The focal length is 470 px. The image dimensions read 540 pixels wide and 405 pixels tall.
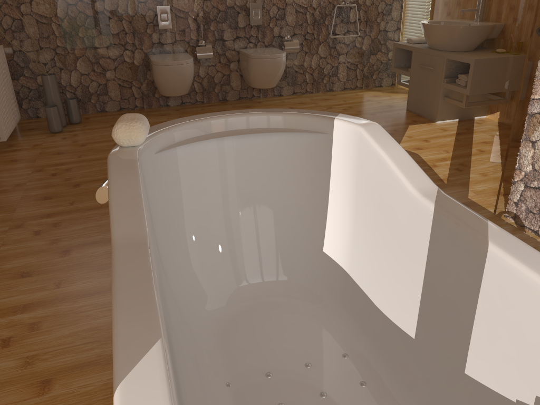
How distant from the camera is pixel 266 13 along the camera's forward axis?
4.59 meters

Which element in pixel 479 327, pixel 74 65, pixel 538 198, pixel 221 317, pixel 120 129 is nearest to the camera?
pixel 479 327

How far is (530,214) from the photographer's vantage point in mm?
2208

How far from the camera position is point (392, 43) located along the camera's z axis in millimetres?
5120

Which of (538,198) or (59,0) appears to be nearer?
(538,198)

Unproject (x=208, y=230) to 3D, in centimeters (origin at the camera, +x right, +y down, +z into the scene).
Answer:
(-23, 10, 171)

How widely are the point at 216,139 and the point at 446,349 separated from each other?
1006 mm

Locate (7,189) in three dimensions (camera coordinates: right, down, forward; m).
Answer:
(-1.62, -0.08, 2.87)

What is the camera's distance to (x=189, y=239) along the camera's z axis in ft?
5.42

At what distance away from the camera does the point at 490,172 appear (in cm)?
296

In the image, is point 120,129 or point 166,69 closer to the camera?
point 120,129

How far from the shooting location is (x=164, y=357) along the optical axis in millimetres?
736

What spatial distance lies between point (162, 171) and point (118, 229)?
46cm

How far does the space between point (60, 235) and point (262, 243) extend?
115 cm

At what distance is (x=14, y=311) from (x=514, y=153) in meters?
2.30

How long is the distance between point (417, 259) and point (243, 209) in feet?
2.35

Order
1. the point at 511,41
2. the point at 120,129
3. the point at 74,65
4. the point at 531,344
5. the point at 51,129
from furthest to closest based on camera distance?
the point at 74,65 > the point at 51,129 > the point at 511,41 > the point at 120,129 > the point at 531,344

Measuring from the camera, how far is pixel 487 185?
2772 millimetres

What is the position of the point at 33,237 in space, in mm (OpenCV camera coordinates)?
(-1171, 174, 2315)

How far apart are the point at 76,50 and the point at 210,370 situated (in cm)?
373

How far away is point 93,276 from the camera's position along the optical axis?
6.55 feet

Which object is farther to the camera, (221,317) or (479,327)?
(221,317)

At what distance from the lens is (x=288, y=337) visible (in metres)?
1.56
